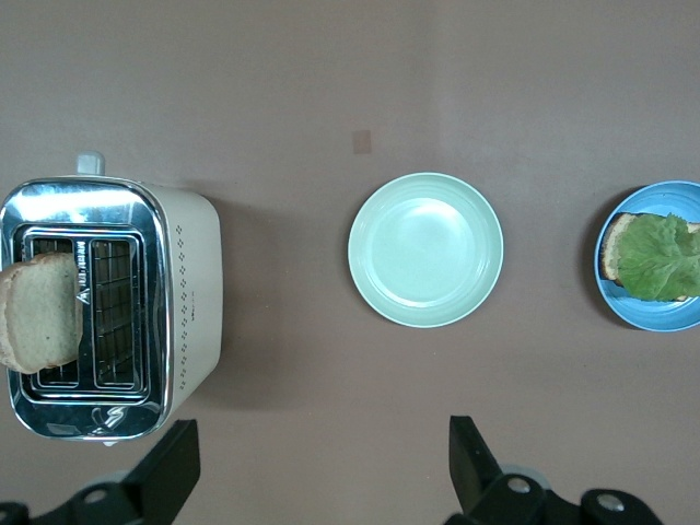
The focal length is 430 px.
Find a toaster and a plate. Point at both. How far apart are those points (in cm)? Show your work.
Toaster: at (144, 241), depth ≈ 38.0 cm
Plate: at (427, 235), depth ≈ 55.7 cm
Gap across the image ≈ 28.5 cm
Depth gap = 55.7 − 38.0 = 17.7 cm
Total distance = √(gap across the image² + depth gap²) = √(28.5² + 17.7²) = 33.5 cm
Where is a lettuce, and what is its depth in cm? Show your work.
Position in the image: (660, 254)
Opposite edges: (658, 216), (658, 300)
Apparent span = 300 − 216 = 84 px
Actual span ≈ 10.8 cm
Distance = focal length × actual span ÷ apparent span = 430 × 10.8 ÷ 84 = 55.3 cm
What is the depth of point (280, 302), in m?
0.571
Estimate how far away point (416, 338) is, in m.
0.579
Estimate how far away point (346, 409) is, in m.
0.588
